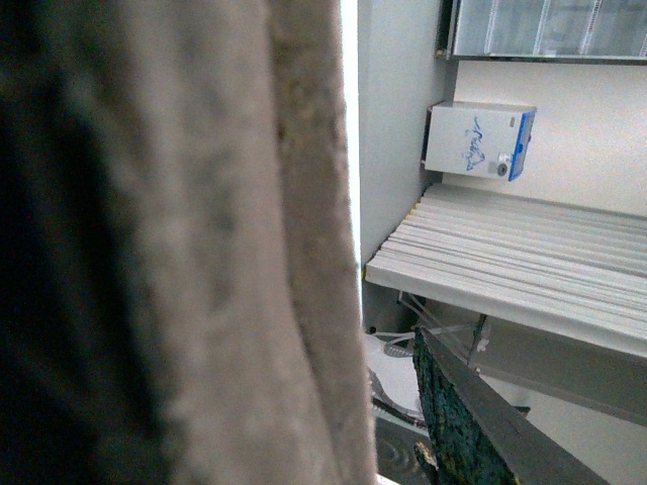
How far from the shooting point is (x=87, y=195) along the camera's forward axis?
0.058m

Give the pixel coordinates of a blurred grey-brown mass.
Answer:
(182, 244)

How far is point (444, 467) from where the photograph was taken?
0.080 metres

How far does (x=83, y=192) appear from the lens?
0.058 m

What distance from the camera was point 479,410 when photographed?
7.1 centimetres

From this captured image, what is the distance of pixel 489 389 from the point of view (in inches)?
3.00

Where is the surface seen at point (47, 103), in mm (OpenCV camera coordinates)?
(-38, -20, 55)

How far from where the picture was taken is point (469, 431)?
2.77 inches

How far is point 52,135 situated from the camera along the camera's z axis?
0.056m

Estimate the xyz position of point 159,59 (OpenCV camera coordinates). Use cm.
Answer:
(-2.3, -2.7, 5.7)

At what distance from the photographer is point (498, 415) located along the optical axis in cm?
7.0
